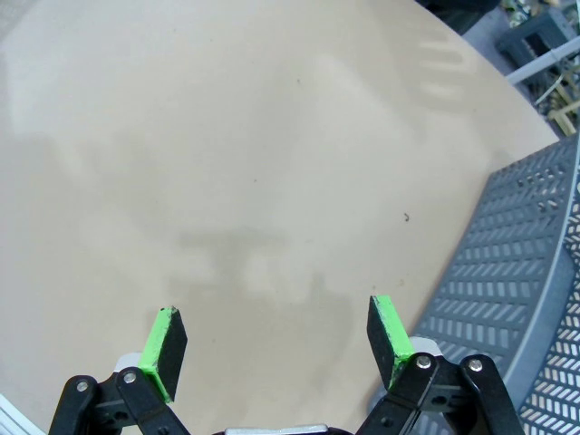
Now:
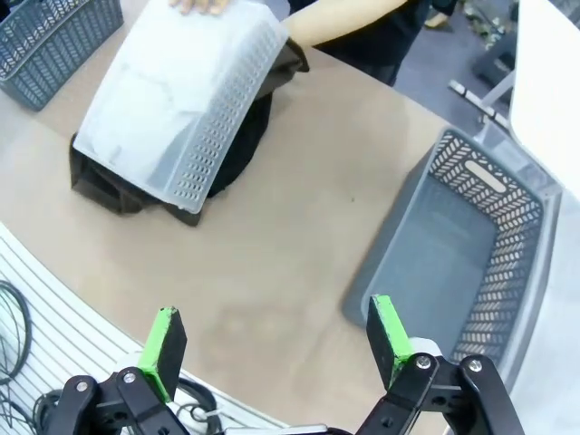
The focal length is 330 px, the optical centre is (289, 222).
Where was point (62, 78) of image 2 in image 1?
out of view
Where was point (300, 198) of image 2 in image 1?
[315, 208]
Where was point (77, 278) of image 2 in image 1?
out of view
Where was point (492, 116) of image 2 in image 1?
hidden
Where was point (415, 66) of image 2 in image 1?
hidden
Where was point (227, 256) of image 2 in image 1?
hidden
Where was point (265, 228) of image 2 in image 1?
[244, 266]
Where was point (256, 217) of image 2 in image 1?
[228, 243]
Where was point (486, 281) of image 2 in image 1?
[557, 348]
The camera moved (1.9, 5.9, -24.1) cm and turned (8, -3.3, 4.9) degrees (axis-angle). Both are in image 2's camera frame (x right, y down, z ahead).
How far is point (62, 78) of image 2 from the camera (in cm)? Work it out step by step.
In image 1: out of view, so can't triangulate
Depth ≈ 49.7 cm
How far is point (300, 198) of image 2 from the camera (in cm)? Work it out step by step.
In image 1: (315, 208)
Lens distortion: small
Without the rotation = (315, 208) rotated by (-8, 3.3, -4.9) degrees = (335, 251)
Disparity in y = 251 − 198 = 53 px
Pixels from centre = 251 − 222 = 29 px
Depth = (focal length × move down − pixels from centre × move ahead) ÷ disparity = (330 × 5.9 − 29 × (-24.1)) ÷ 53 = (1947 − (-698.9)) ÷ 53 = 2645.9 ÷ 53 = 49.9 cm
